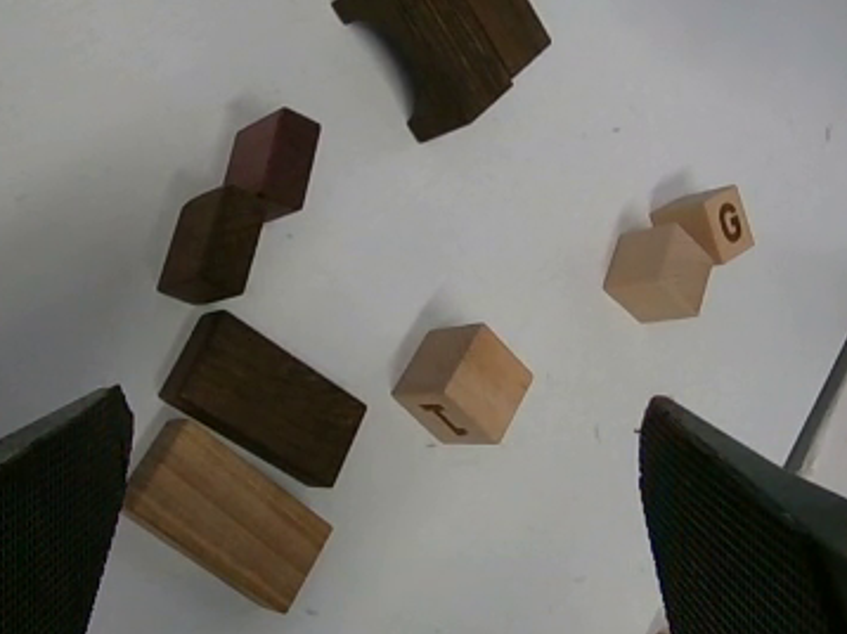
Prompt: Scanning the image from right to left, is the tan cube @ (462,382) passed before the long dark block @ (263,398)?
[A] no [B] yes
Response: [B]

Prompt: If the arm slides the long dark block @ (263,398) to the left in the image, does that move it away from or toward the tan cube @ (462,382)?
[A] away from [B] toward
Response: [A]

